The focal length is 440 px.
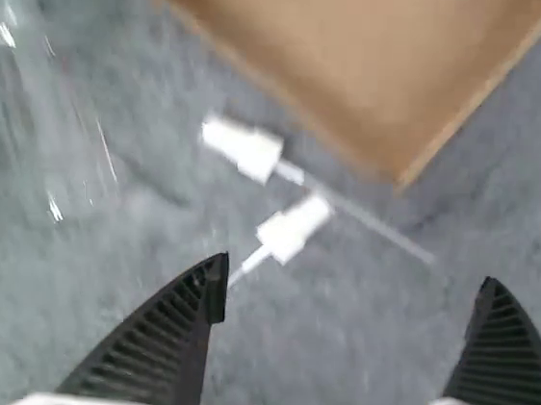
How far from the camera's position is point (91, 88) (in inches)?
9.08

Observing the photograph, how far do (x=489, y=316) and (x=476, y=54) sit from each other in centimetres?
18.2

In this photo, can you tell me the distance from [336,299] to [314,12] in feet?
0.52

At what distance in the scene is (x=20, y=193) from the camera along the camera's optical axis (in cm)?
23.6

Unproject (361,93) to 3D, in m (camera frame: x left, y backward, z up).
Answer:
(-0.050, -0.241, 0.060)

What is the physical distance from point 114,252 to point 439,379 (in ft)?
0.67

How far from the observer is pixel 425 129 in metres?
0.24

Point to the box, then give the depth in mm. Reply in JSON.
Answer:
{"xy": [366, 55], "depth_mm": 238}

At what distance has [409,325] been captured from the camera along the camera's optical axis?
0.850ft

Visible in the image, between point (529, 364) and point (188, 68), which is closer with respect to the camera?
point (529, 364)

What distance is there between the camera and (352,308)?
25.6cm

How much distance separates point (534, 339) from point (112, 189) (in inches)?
8.12

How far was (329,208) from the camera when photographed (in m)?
0.25

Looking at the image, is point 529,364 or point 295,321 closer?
point 529,364

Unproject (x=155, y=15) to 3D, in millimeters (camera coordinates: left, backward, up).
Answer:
(60, -227, 98)

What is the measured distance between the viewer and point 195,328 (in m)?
0.10

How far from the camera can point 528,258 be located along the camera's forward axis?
0.26 meters
